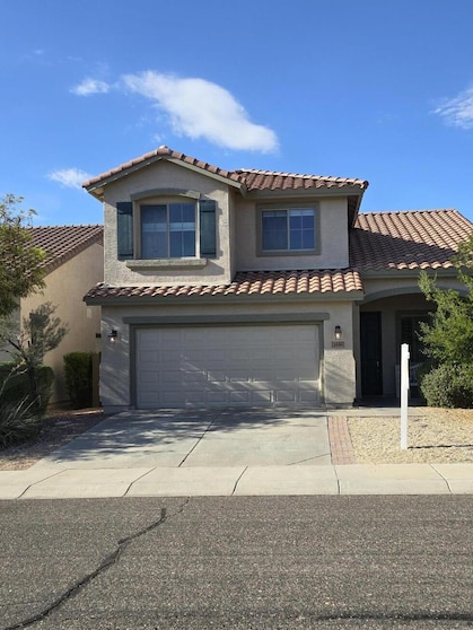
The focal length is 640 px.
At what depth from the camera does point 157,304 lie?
16775mm

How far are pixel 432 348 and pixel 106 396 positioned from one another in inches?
336

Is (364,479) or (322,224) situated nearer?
(364,479)

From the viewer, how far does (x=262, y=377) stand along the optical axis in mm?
16662

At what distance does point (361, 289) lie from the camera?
637 inches

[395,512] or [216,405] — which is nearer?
[395,512]

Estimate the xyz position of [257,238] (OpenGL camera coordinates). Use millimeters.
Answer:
(629, 2179, -18442)

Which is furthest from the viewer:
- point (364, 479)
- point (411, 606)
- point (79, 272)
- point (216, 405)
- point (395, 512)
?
point (79, 272)

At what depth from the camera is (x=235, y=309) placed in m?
16.8

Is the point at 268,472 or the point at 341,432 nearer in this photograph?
the point at 268,472

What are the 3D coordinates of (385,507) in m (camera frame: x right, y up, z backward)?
(1.71, -2.21, -7.20)

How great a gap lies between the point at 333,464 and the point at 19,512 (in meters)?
4.63

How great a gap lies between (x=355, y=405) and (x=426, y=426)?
374cm

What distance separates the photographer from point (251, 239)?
60.5ft

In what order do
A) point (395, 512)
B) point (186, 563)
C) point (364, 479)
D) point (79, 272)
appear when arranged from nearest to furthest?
point (186, 563), point (395, 512), point (364, 479), point (79, 272)

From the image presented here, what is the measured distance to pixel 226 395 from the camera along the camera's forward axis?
1663 centimetres

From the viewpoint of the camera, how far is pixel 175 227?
1787 cm

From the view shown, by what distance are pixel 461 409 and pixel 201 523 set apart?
10381 millimetres

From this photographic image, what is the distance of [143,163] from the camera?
17.5 m

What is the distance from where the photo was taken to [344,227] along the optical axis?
18.0 m

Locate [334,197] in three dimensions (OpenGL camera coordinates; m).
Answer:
(2.76, 3.30, -17.92)

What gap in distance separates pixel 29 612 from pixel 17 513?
11.2 feet

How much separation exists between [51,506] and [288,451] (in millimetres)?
4399
